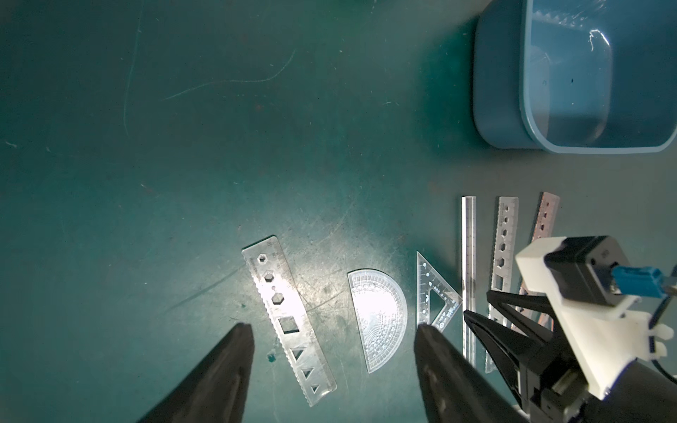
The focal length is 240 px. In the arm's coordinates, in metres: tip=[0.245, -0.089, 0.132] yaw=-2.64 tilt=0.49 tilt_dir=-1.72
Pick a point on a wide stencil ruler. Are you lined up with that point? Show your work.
Wide stencil ruler: at (264, 256)
Going straight down, the gripper lands at: (293, 254)
Error right in the image ≈ -0.025 m
Error up in the image ≈ 0.001 m
Image right, in the arm's axes = (cos(yaw), sin(yaw)) = (cos(-2.64), sin(-2.64)) = (-0.877, -0.481)
Image up, in the arm's axes = (-sin(yaw), cos(yaw)) = (0.481, -0.877)
Move = error right × image right + error up × image up = -0.025 × (-0.877, -0.481) + 0.001 × (0.481, -0.877) = (0.022, 0.011) m
Goal = tip + move = (0.245, -0.089) + (0.022, 0.011) = (0.267, -0.078) m
Distance to move = √(0.022² + 0.011²) = 0.025 m
Lined up (within 0.02 m)? 0.025 ≥ 0.02, so no
